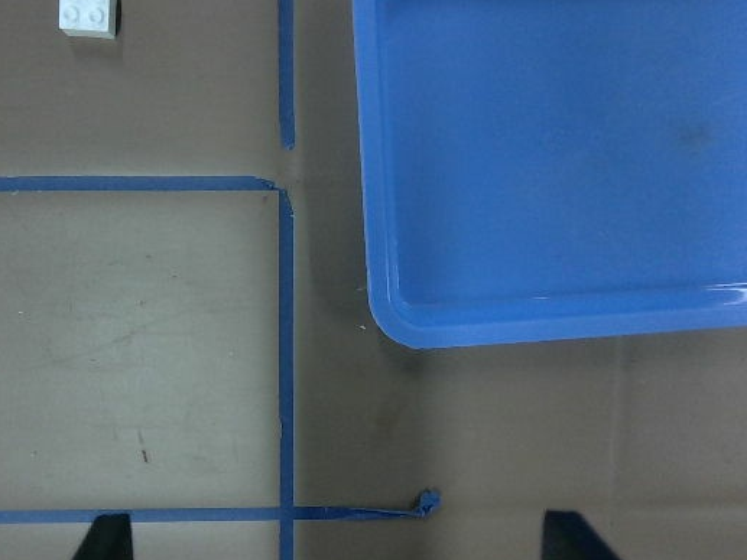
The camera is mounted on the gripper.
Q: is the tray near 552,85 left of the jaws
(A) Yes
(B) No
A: B
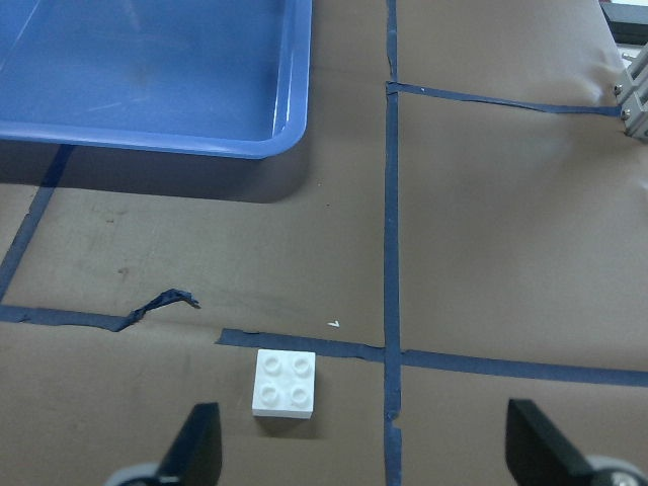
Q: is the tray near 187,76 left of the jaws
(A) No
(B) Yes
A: B
